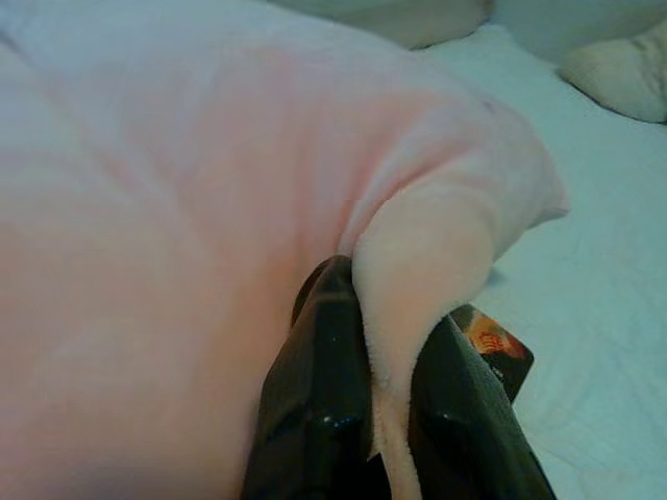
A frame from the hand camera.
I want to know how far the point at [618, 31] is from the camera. 96.7 centimeters
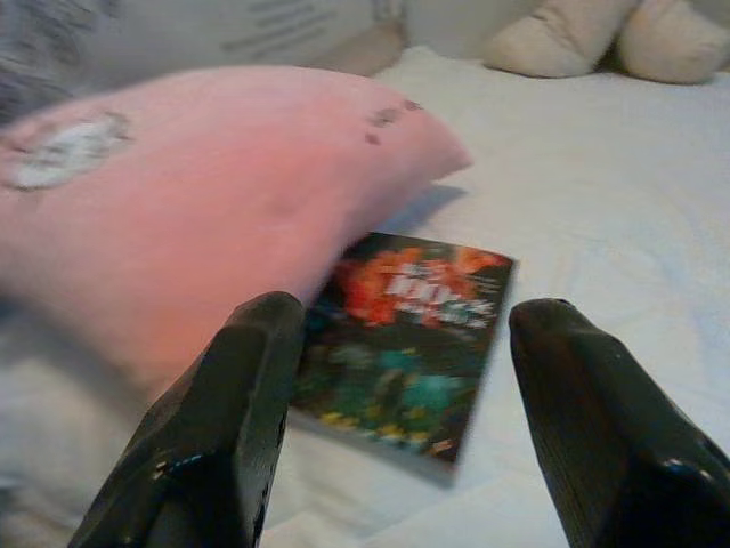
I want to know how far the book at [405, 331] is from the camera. 33.2 centimeters
